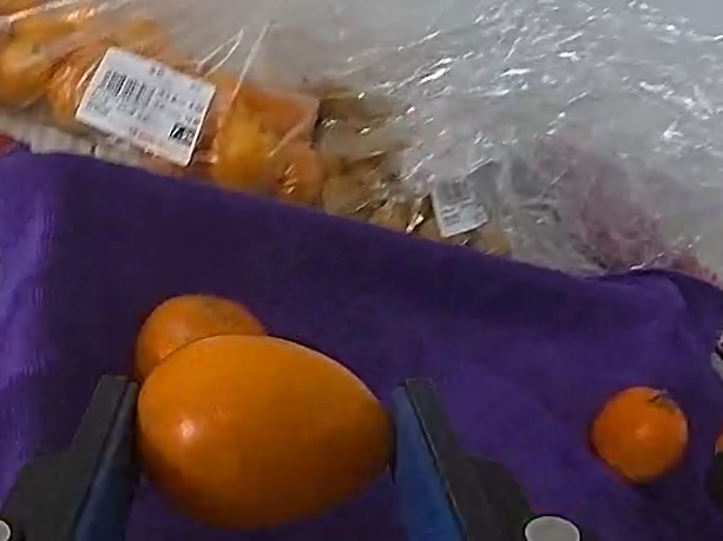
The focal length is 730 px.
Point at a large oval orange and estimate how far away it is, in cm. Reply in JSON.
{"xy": [254, 428], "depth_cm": 10.1}
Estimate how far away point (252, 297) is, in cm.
26.7
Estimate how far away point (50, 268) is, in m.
0.202
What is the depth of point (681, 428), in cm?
26.5
